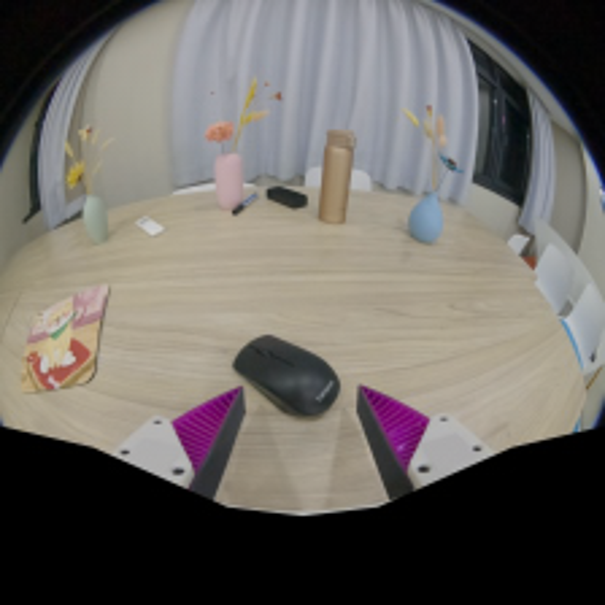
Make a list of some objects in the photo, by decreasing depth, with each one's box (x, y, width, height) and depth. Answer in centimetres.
1. white chair: [305, 167, 68, 25], 108.7 cm
2. black case: [267, 186, 41, 22], 58.0 cm
3. white card: [135, 216, 30, 19], 48.5 cm
4. pink vase: [213, 154, 30, 57], 47.6 cm
5. blue vase: [408, 192, 35, 51], 45.6 cm
6. brown bottle: [319, 130, 38, 94], 39.4 cm
7. black computer mouse: [232, 335, 108, 81], 19.9 cm
8. white card: [113, 416, 81, 70], 7.0 cm
9. white card: [408, 413, 86, 76], 7.0 cm

